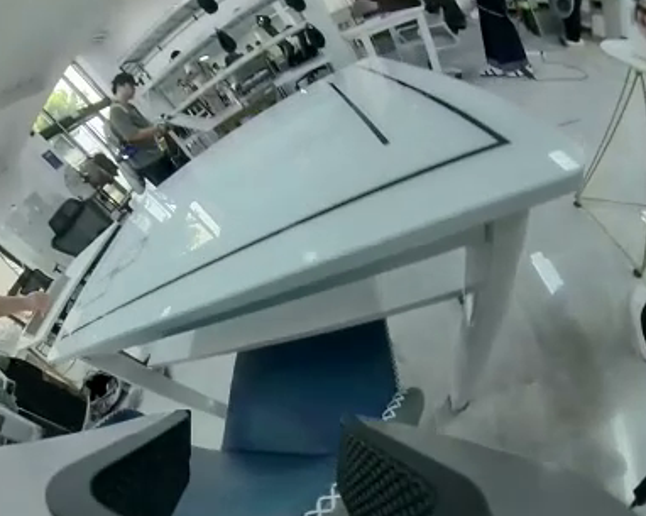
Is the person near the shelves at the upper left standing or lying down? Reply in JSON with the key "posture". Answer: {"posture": "standing"}
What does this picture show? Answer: A tilted view of a bright indoor workspace with a glossy white table marked with dark lines, a blue seat or panel beneath it, and people and shelves in the background.
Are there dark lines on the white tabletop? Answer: Yes, there are dark lines on the white tabletop.
Has the chair at (306,383) got more than 20 cm of space between it and the camera? Return a boolean. Answer: True
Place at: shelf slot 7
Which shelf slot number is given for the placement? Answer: Slot 7
